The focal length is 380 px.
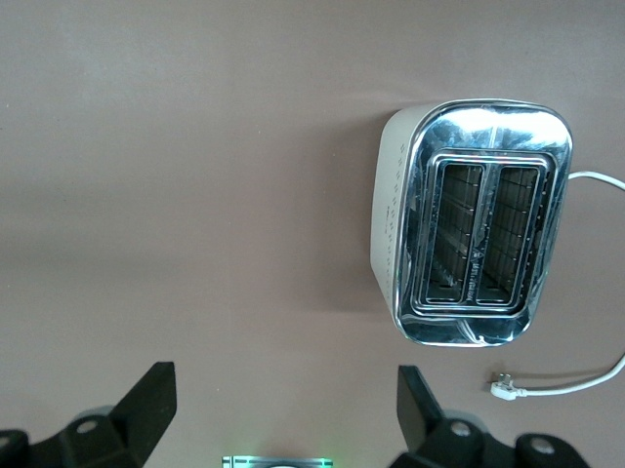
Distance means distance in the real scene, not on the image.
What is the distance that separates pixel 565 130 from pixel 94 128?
21.40 inches

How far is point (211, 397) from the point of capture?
62.4 cm

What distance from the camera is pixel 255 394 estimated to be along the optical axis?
24.56 inches

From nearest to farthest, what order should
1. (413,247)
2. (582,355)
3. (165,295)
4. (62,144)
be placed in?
(413,247)
(62,144)
(165,295)
(582,355)

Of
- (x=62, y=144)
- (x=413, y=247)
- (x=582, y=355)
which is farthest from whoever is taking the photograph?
(x=582, y=355)

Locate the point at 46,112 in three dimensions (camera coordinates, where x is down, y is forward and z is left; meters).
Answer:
(-0.162, 0.490, 0.352)

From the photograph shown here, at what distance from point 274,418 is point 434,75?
23.05 inches

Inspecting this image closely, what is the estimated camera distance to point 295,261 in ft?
1.823

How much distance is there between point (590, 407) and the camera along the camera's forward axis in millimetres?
641

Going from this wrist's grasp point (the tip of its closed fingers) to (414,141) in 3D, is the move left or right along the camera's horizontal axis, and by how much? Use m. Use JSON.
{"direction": "right", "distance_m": 0.100}

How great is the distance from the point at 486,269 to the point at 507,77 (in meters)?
0.259

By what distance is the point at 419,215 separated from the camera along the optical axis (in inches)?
13.89

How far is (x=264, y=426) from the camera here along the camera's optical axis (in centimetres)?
64.4

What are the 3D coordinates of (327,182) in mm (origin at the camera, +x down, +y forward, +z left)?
(-73, 523, -17)

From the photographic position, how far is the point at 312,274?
0.562 meters

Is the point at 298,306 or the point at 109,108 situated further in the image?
the point at 298,306

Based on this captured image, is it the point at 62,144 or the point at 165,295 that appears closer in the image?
the point at 62,144

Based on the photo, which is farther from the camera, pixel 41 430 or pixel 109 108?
pixel 41 430

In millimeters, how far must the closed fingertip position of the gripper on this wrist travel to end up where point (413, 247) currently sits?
233

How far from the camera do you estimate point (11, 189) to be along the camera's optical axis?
517mm

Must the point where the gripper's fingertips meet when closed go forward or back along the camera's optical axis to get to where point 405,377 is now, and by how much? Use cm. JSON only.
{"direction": "back", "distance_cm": 2.5}

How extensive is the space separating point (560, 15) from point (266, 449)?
2.578ft

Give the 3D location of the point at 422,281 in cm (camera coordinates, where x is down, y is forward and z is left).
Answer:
(4.6, 37.7, -10.7)

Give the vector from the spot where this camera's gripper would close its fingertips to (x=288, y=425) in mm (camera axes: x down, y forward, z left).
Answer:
(266, 481, 35)

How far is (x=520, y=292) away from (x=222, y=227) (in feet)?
1.252

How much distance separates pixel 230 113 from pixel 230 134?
2.6 centimetres

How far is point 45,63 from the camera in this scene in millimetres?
473
